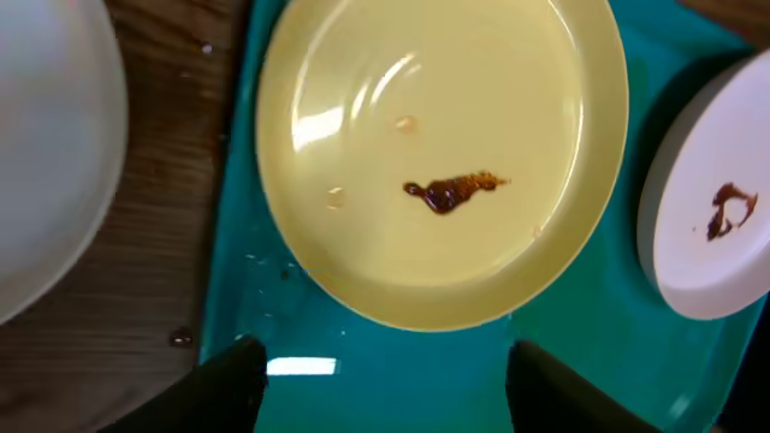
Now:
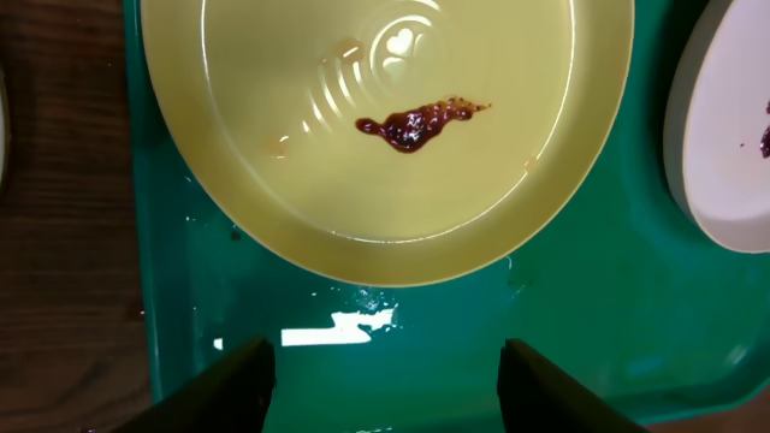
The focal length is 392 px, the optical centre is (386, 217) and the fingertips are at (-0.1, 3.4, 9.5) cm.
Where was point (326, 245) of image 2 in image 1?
[365, 288]
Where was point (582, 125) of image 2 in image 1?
[582, 204]
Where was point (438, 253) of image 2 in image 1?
[455, 302]
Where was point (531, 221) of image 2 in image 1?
[535, 282]
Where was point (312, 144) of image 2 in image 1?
[366, 200]
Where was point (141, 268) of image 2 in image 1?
[208, 289]
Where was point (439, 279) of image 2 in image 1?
[453, 327]
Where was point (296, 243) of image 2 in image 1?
[341, 281]
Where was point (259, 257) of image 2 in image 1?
[302, 297]
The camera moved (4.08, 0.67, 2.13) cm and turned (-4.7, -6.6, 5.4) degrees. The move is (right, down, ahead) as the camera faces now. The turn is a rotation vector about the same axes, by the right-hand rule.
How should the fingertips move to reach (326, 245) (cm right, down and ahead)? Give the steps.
Same point in image 1: (365, 288)
Lens distortion: small
Without the rotation = (365, 288) rotated by (4.7, 6.6, -5.4) degrees = (415, 255)
Parallax in x = 415 - 326 = 89 px
Pixels from centre = 415 - 386 = 29 px
Depth = (focal length * move right - pixels from centre * move ahead) / parallax = (392 * 4.08 - 29 * 2.13) / 89 = (1599.36 - 61.77) / 89 = 1537.59 / 89 = 17.3 cm
Right of the camera = (x - centre x) * depth / focal length = (326 - 386) * 17.3 / 392 = -2.6 cm
Down from the camera = (y - centre y) * depth / focal length = (245 - 217) * 17.3 / 392 = 1.2 cm
From the fingertips = (right, down, depth) - fingertips = (-2.6, 1.2, 17.3) - (-0.1, 3.4, 9.5) = (-2.5, -2.2, 7.8) cm
Between the fingers? no
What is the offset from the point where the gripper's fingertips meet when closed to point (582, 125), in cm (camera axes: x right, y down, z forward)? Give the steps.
Same point in image 1: (582, 204)
Lens distortion: small
Without the rotation = (582, 204) rotated by (4.7, 6.6, -5.4) degrees = (640, 148)
Parallax in x = 640 - 582 = 58 px
Pixels from centre = 640 - 386 = 254 px
Depth = (focal length * move right - pixels from centre * move ahead) / parallax = (392 * 4.08 - 254 * 2.13) / 58 = (1599.36 - 541.02) / 58 = 1058.34 / 58 = 18.2 cm
Right of the camera = (x - centre x) * depth / focal length = (582 - 386) * 18.2 / 392 = 9.1 cm
Down from the camera = (y - centre y) * depth / focal length = (125 - 217) * 18.2 / 392 = -4.3 cm
From the fingertips = (right, down, depth) - fingertips = (9.1, -4.3, 18.2) - (-0.1, 3.4, 9.5) = (9.2, -7.7, 8.7) cm
Between the fingers? no
